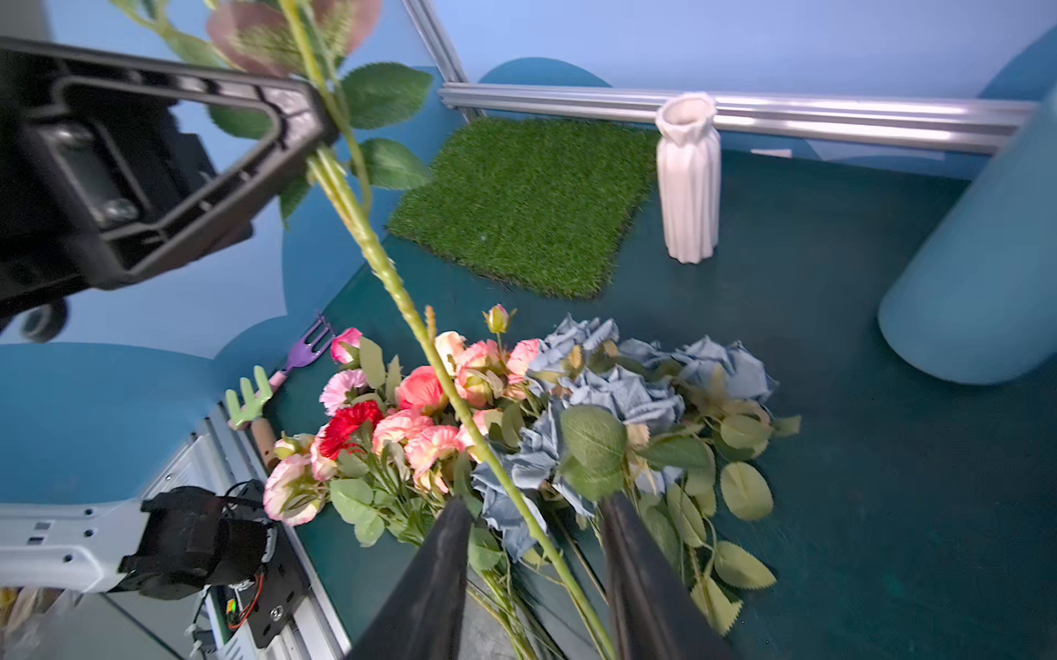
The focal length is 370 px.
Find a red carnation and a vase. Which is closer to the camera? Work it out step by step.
Red carnation: at (347, 420), depth ≈ 41.6 cm
Vase: at (688, 147), depth ≈ 34.0 cm
Depths: 34.0 < 41.6
Closer: vase
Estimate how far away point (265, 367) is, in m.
0.699
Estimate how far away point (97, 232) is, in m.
0.111
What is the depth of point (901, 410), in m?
0.316
